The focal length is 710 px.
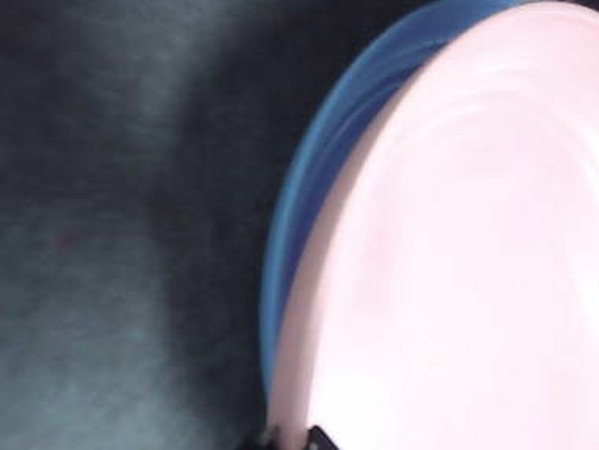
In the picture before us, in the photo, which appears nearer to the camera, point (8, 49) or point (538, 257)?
point (8, 49)

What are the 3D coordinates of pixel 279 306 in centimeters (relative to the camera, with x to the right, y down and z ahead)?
(-0.5, 1.9, 17.0)

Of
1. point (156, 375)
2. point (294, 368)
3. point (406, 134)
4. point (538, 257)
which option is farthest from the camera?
point (538, 257)

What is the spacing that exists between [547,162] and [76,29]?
13.5 cm

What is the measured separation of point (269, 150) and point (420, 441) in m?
0.093

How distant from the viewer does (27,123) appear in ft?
0.558

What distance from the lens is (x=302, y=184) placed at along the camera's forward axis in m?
0.182

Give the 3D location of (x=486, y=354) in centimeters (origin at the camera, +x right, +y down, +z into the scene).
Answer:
(5.3, 3.7, 20.0)

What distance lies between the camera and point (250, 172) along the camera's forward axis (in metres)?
0.209

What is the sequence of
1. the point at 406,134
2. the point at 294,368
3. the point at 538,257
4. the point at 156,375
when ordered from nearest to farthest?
the point at 294,368, the point at 406,134, the point at 156,375, the point at 538,257

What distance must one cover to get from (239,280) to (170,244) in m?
0.024

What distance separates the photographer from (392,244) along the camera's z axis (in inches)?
6.66

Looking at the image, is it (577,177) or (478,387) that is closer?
(478,387)

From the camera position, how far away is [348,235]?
11.9cm

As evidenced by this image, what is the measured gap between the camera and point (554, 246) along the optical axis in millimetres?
223

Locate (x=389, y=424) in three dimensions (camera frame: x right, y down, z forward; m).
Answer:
(0.021, 0.047, 0.166)

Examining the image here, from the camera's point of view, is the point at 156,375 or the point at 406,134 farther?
the point at 156,375

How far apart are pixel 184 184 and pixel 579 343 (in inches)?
5.44

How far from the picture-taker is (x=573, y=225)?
22.6 cm

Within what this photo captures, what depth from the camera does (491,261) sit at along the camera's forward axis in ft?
0.656

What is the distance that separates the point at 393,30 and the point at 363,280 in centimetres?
8.3

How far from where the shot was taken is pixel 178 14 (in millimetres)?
196

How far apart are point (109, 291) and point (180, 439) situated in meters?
0.046
